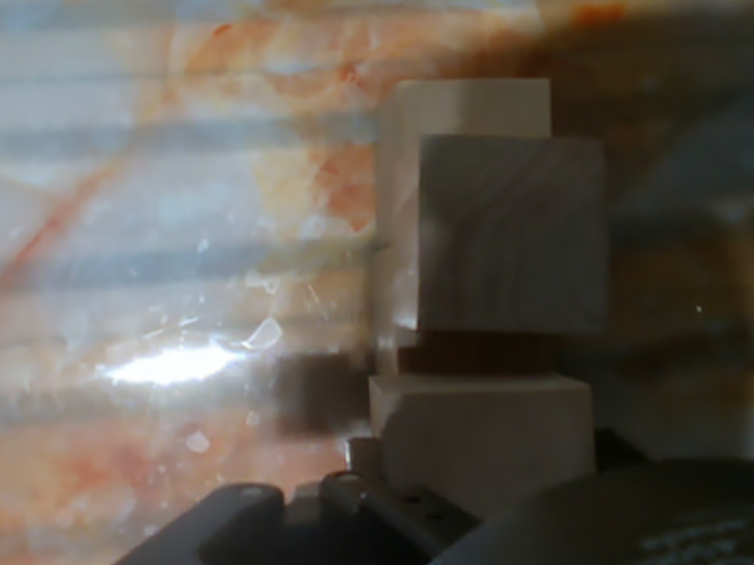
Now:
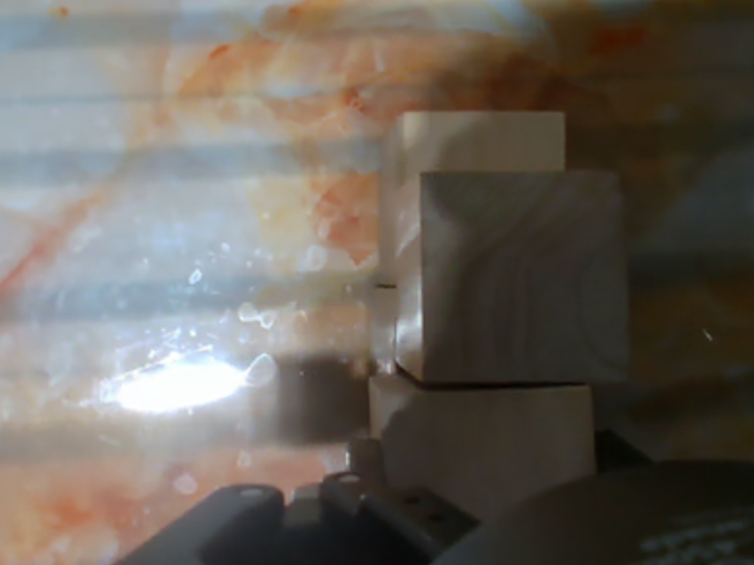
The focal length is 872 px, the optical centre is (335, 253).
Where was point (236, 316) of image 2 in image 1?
[243, 282]
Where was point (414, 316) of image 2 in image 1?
[411, 271]
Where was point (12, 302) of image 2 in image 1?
[29, 273]
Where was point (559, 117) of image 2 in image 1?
[545, 83]
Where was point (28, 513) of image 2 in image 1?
[48, 472]
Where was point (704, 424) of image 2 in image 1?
[686, 377]
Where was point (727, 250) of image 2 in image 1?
[705, 213]
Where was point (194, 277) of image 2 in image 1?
[201, 246]
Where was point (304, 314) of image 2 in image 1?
[306, 279]
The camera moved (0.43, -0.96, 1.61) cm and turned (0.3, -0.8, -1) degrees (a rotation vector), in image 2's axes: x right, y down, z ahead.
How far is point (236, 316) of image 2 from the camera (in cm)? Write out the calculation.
In image 1: (243, 282)
Lens distortion: small
Without the rotation = (243, 282) rotated by (-0.3, 0.8, 1) degrees = (255, 285)
Shift in y = 285 − 316 = -31 px
Pixels from centre = 285 − 253 = 32 px
Depth = (focal length × move down − pixels from centre × move ahead) / shift = (872 × (-0.96) − 32 × 1.61) / (-31) = (-837.12 − 51.52) / (-31) = -888.64 / (-31) = 28.7 cm
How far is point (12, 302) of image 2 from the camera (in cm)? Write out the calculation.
In image 1: (29, 273)
Lens distortion: small
Without the rotation = (29, 273) rotated by (-0.3, 0.8, 1) degrees = (42, 272)
Shift in x = 42 − 12 = 30 px
Pixels from centre = 42 − 335 = -293 px
Depth = (focal length × move right − pixels from centre × move ahead) / shift = (872 × 0.43 − (-293) × 1.61) / 30 = (374.96 − (-471.73)) / 30 = 846.69 / 30 = 28.2 cm
